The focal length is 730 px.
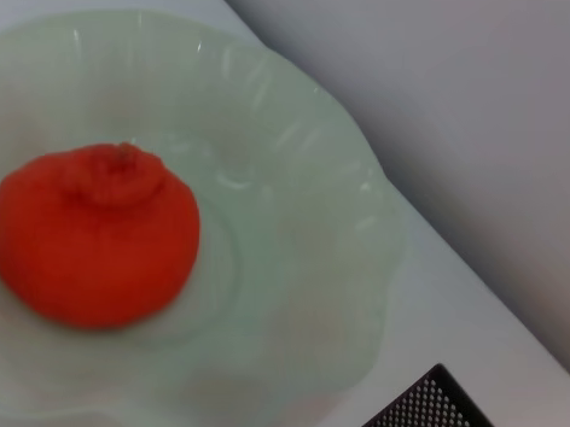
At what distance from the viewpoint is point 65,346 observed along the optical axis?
0.31 metres

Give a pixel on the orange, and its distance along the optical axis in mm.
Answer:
(92, 239), 286 mm

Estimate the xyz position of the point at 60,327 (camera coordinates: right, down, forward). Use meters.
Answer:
(-0.096, 0.049, 0.315)

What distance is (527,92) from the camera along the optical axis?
34.6 centimetres

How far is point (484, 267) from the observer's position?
1.366 ft

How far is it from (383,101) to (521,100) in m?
0.09

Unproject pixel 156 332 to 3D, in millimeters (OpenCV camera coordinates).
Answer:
(-57, 53, 326)

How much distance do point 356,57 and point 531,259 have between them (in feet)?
0.48

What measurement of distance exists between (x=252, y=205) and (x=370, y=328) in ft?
0.28

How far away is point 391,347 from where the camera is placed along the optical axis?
36.0 cm

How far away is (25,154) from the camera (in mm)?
334

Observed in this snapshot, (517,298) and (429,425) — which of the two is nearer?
(429,425)

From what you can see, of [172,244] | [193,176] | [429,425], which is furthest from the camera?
[193,176]

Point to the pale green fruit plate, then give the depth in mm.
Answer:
[355, 196], 383 mm

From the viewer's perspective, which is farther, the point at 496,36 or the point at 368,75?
the point at 368,75

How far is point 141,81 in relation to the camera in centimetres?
35.5

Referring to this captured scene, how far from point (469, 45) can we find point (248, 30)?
0.15 meters

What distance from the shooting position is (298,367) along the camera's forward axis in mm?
336

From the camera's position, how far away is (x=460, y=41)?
35.9cm
